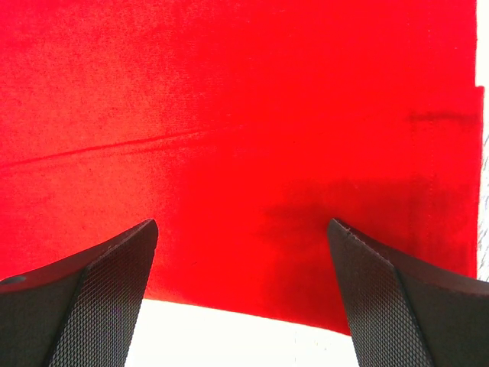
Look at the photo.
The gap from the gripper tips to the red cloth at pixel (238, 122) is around 52mm.
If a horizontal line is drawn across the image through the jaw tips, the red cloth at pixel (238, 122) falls above it.
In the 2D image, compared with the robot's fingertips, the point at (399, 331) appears lower.
